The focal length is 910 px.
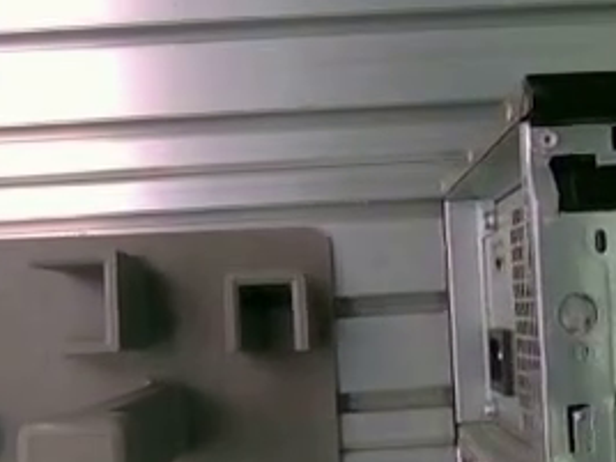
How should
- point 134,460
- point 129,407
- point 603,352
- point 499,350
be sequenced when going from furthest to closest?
point 499,350 > point 129,407 > point 134,460 > point 603,352

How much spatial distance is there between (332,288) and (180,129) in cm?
9.2

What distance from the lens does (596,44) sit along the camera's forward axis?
0.387 m

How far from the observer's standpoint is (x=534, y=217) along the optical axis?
212mm

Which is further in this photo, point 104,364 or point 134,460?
point 104,364

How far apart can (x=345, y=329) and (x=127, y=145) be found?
0.120 meters

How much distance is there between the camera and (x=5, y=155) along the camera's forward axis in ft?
1.281

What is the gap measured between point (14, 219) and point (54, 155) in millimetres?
31

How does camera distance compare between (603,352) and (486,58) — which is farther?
(486,58)

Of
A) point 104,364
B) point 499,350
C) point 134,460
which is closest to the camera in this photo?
point 134,460

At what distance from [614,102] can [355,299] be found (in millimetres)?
186

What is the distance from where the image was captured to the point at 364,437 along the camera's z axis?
1.230ft

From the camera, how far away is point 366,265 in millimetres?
381

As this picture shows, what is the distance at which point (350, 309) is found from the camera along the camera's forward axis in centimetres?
38.3

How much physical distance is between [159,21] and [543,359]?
9.81 inches

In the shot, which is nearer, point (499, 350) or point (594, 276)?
point (594, 276)

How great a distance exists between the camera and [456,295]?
1.210ft

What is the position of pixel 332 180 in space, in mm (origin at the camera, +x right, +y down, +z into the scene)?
(10, -21, 385)

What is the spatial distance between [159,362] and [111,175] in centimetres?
8.1

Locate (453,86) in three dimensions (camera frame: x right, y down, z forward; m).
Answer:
(0.062, -0.061, 0.387)

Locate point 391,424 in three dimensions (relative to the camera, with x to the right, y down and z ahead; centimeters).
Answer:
(3.5, 8.1, 37.5)

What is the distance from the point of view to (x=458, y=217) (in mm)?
372

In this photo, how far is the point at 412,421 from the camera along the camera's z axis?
375 mm
